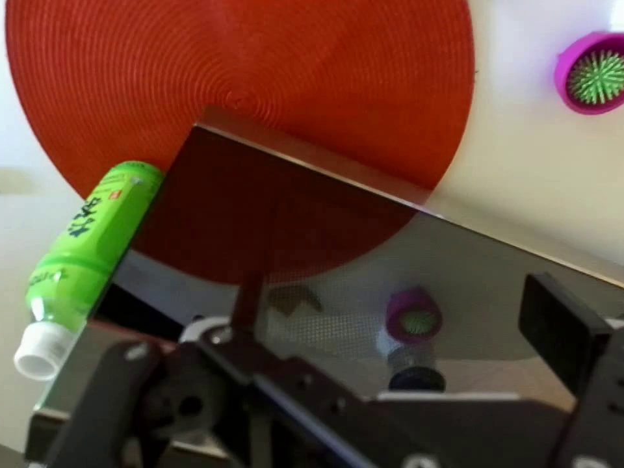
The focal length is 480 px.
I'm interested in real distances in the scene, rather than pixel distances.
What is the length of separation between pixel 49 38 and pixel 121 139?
93 millimetres

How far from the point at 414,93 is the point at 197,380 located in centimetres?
34.0

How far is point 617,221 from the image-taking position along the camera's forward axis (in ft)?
1.514

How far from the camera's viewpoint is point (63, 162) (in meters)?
0.437

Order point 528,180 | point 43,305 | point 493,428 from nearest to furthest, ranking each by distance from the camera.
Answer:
1. point 493,428
2. point 43,305
3. point 528,180

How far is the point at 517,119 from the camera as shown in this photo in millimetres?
405

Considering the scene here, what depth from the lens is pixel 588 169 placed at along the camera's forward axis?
430 millimetres

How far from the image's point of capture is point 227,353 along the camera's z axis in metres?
0.108

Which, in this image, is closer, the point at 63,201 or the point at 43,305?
the point at 43,305

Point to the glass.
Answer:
(338, 241)

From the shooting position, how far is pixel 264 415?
0.093 m

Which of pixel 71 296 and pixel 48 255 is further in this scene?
pixel 48 255

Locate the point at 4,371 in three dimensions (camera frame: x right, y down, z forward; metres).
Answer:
(-0.396, 0.177, 0.611)

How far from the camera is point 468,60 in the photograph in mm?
378

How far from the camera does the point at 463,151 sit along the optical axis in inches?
16.61

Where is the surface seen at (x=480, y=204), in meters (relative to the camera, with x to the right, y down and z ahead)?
(0.160, -0.028, 0.453)

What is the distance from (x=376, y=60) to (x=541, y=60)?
0.423 ft

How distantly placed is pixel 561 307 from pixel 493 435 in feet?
0.214
